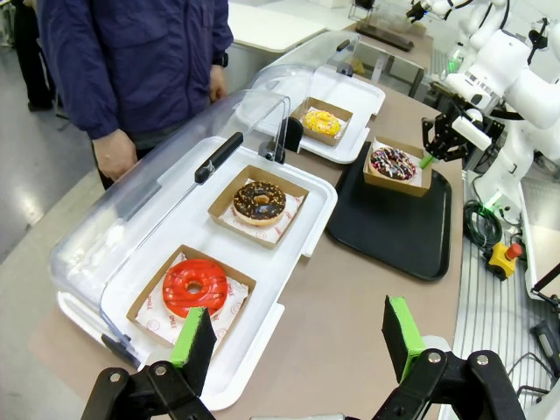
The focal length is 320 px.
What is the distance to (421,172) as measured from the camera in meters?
0.626

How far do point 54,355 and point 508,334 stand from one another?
974mm

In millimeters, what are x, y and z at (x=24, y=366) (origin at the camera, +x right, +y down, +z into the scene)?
(-1084, 645, 916)

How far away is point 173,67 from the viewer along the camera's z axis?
1.877 feet

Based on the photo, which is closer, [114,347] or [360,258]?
[114,347]

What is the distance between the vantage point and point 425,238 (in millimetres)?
598

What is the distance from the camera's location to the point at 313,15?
5.380ft

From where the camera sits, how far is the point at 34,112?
196.8 cm

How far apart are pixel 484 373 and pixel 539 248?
1.067 m

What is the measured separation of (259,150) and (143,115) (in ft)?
0.842

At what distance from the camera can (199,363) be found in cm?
11.4

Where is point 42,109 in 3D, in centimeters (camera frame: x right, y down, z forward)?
(-195.9, -86.6, 199.4)

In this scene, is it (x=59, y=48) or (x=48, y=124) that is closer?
(x=59, y=48)

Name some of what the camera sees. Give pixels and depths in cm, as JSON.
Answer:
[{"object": "yellow donut", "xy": [323, 122], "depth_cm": 73.9}, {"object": "tray", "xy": [389, 231], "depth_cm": 59.5}]

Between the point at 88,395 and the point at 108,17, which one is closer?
the point at 88,395

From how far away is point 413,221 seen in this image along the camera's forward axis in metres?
0.621

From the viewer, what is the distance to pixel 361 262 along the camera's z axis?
53.6cm

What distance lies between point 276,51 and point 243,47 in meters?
0.137
